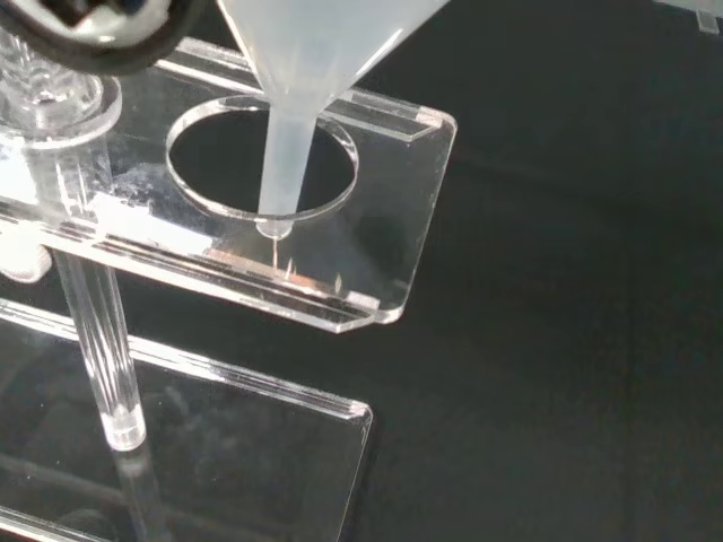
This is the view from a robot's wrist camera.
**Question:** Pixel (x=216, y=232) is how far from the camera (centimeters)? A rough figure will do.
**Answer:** It's 15 cm away.

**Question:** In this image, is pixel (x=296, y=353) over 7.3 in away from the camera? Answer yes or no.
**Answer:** yes

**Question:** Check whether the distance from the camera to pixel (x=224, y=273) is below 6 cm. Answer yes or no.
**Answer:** no

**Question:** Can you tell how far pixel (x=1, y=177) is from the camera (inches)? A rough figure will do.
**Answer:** Depth: 6 in.

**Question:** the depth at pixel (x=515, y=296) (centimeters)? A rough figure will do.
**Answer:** It's 39 cm away.

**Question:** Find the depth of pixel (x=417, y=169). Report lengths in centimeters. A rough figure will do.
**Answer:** I'd say 17 cm.

